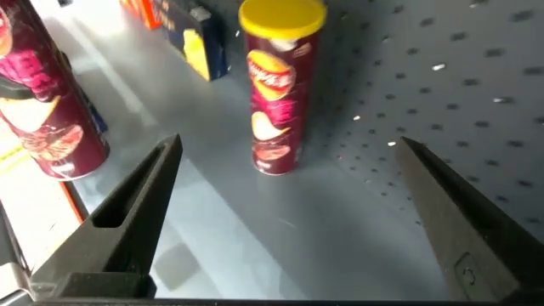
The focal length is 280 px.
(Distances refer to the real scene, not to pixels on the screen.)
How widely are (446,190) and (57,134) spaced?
28.2 centimetres

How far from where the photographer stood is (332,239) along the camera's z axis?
33.4 centimetres

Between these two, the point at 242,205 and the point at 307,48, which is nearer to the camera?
the point at 307,48

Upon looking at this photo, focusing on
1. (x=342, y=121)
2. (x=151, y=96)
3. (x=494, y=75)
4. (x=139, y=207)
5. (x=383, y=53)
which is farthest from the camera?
(x=151, y=96)

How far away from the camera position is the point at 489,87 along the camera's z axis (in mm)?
197

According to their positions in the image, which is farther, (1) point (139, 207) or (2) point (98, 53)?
(2) point (98, 53)

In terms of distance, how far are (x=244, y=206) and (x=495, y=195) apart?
0.258 metres

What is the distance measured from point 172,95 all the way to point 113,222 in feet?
1.327

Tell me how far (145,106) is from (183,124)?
7.3 centimetres

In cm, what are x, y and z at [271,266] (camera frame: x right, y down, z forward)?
(0.1, 12.8, 31.2)

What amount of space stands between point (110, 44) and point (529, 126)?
61.5 centimetres

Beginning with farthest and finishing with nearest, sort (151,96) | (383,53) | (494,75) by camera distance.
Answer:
(151,96)
(383,53)
(494,75)

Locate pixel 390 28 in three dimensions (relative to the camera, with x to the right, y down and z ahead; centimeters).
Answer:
(9.9, -10.3, 22.7)

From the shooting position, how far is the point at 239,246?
0.324 metres

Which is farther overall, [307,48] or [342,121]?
[342,121]

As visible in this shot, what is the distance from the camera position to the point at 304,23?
0.693ft

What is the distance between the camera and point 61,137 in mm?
239

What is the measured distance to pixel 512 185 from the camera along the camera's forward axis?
0.224 meters

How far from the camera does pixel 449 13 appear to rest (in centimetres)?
19.2

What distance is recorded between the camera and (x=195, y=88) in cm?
46.3

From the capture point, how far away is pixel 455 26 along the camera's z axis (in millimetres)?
193

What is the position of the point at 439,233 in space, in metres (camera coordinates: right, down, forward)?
(0.056, 0.026, 0.091)

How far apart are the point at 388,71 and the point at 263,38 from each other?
11.8 cm
